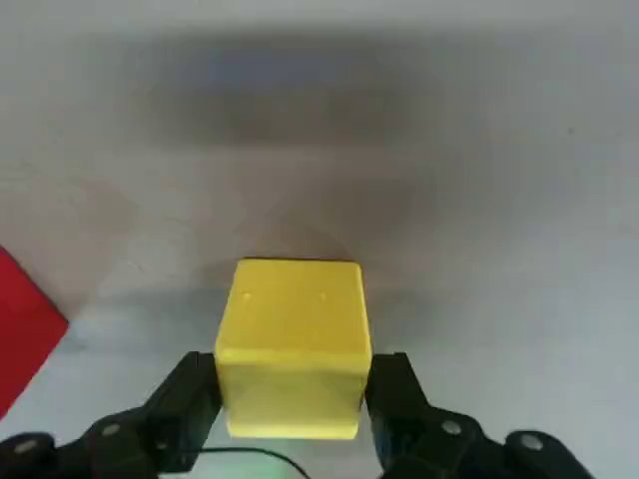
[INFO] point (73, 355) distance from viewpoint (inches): 8
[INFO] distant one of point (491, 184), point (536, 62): point (491, 184)
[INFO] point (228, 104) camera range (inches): 5
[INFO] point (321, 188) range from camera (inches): 5
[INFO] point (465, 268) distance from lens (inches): 6
